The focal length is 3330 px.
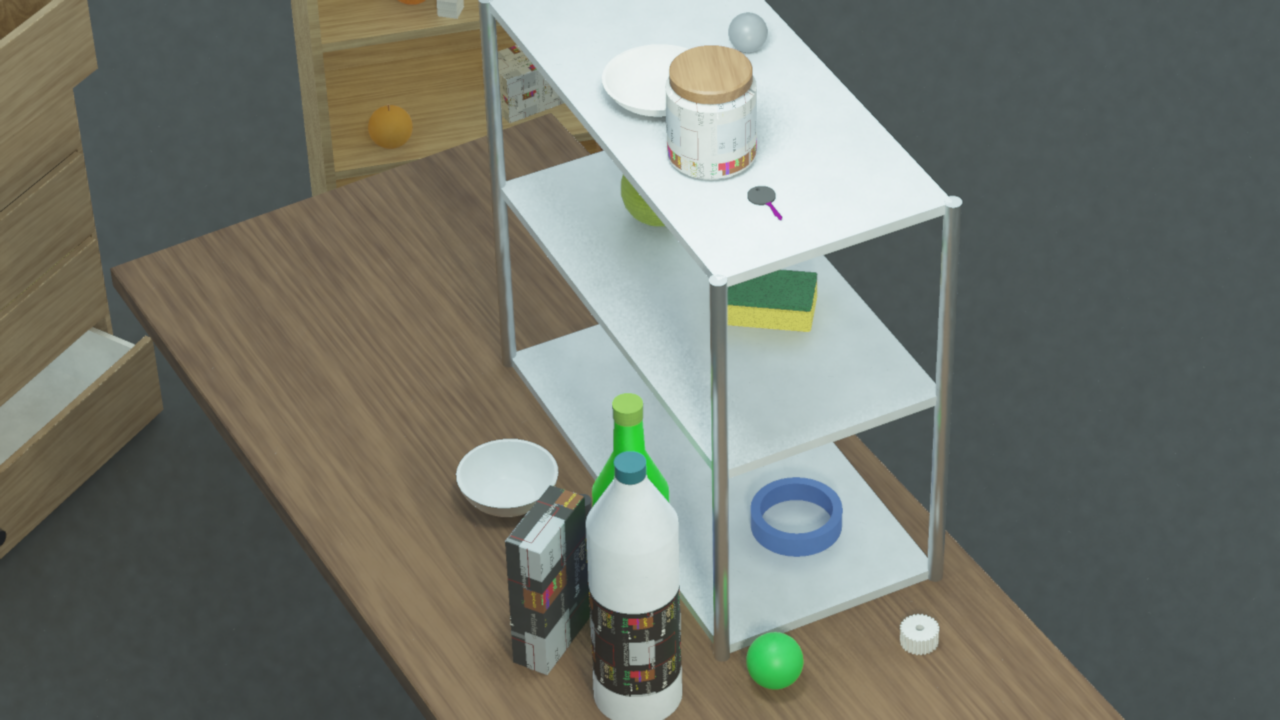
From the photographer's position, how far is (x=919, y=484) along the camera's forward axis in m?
4.486

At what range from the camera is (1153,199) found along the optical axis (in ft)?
16.234

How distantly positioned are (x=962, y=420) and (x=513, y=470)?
3.843 ft

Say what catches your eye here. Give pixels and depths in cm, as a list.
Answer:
- bowl (506, 476): 356.3 cm
- jar (711, 112): 309.9 cm

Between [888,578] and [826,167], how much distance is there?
0.487 metres

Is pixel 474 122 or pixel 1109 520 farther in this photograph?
pixel 474 122

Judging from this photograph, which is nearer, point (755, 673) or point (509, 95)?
point (755, 673)

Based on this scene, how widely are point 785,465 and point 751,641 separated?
0.851ft

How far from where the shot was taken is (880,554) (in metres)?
3.449

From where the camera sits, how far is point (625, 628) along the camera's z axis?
3203 mm

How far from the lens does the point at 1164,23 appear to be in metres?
5.293

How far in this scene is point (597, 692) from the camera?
129.72 inches

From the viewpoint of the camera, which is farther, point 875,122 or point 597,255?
point 597,255

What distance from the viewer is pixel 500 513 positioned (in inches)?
137.43

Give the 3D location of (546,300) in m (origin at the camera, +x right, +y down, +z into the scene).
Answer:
(-0.107, -0.068, 3.796)

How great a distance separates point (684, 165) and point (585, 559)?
442 mm

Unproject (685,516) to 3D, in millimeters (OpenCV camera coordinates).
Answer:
(48, 164, 3500)

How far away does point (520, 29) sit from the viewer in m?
3.354
